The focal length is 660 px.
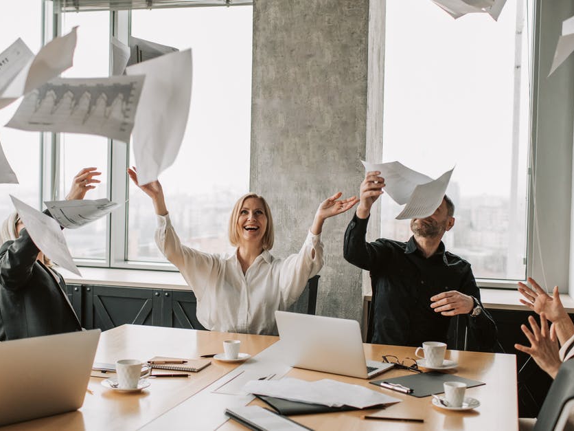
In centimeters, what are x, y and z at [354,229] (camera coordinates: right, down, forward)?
(31, 6, 306)

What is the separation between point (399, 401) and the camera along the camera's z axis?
1.95m

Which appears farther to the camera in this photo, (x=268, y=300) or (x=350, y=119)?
(x=350, y=119)

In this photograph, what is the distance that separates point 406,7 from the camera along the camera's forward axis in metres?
4.36

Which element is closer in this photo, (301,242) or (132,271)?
(301,242)

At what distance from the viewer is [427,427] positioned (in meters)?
1.73

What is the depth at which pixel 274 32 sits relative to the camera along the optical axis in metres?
3.89

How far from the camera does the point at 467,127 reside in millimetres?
4278

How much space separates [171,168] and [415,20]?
1.96m

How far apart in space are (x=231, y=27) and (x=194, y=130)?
2.56 ft

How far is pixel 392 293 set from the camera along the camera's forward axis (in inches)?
123

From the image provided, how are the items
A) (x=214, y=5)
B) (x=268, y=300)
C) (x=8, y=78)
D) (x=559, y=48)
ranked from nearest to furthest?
(x=8, y=78), (x=559, y=48), (x=268, y=300), (x=214, y=5)

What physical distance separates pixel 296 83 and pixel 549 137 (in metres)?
1.59

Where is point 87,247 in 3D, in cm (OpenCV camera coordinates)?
(-151, 24, 493)

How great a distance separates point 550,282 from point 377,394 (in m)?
2.54

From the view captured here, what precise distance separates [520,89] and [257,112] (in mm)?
1660

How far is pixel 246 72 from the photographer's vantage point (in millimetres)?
4702

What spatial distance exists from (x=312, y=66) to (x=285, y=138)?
1.45 ft

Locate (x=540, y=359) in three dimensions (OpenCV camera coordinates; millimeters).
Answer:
(877, 499, 2335)

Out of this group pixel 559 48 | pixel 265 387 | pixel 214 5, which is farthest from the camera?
pixel 214 5

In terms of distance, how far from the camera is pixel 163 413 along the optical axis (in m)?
1.80

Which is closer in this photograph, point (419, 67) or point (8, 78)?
point (8, 78)

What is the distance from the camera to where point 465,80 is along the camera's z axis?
428cm
